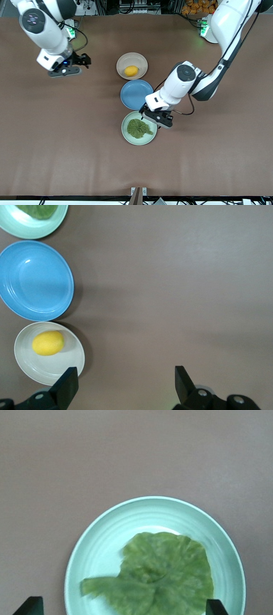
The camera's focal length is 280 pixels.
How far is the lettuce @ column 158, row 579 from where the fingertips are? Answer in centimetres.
15.4

